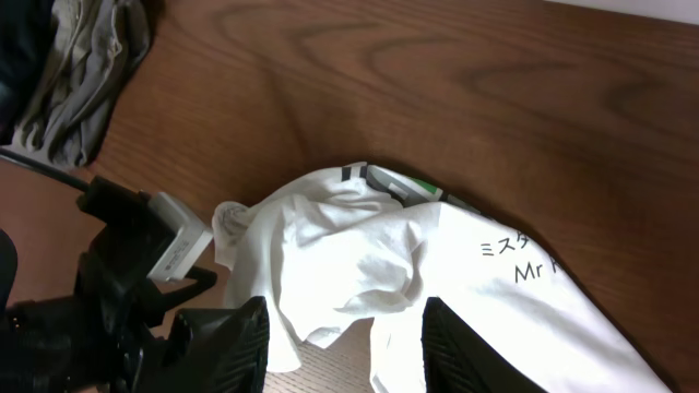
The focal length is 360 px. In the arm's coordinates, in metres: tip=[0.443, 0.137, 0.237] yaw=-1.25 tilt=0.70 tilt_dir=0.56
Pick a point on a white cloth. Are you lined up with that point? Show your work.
White cloth: pixel (345, 252)
Spot straight below the gripper: (395, 299)
Offset right in the image ~ -0.038 m
Offset up in the image ~ 0.036 m
Image right, in the arm's axes = (cos(yaw), sin(yaw)) = (cos(-1.25), sin(-1.25)) = (0.315, -0.949)
Image up, in the arm's axes = (-sin(yaw), cos(yaw)) = (0.949, 0.315)
Move = offset right * image right + offset up * image up = -0.038 * (0.315, -0.949) + 0.036 * (0.949, 0.315) = (0.022, 0.047) m
New position = tip + move = (0.443, 0.137) + (0.022, 0.047) = (0.465, 0.184) m
Distance to move = sqrt(0.022**2 + 0.047**2) = 0.052 m
Lined up (within 0.02 m)? 0.052 >= 0.02, so no
